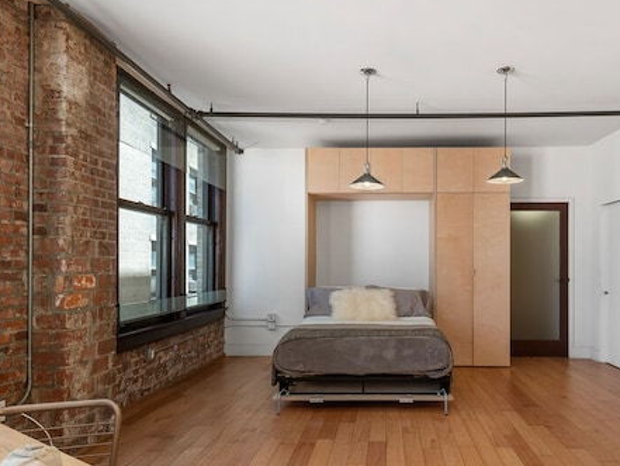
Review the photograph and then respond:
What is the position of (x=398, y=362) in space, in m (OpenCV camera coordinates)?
(0.76, 1.10, 3.95)

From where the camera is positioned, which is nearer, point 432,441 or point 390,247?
point 432,441

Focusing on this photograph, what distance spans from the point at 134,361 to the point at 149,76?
2363 millimetres

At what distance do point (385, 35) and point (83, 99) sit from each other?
6.85ft

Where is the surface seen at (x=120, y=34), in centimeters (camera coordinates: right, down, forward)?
(-134, -141, 361)

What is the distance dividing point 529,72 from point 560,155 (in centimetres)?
273

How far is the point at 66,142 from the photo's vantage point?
125 inches

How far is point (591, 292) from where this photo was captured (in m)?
5.94

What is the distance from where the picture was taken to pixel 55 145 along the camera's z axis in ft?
10.4

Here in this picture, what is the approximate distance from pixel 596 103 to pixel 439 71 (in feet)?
6.12

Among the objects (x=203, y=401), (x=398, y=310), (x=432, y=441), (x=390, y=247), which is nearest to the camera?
(x=432, y=441)

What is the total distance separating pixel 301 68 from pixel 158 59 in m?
1.15

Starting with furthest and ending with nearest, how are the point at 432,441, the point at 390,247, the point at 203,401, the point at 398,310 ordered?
the point at 390,247 → the point at 398,310 → the point at 203,401 → the point at 432,441

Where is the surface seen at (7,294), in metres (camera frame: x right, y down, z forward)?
(-1.76, 0.37, 2.93)

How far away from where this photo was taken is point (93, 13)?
3320 mm

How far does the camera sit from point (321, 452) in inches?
122

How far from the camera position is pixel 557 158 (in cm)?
617

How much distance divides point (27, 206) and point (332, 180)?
11.6ft

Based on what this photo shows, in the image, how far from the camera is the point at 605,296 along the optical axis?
18.7 ft

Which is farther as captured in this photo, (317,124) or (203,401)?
(317,124)

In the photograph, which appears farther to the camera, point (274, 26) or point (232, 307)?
point (232, 307)

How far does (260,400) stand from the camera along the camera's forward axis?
14.3 ft

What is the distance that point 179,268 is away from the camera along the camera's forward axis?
199 inches
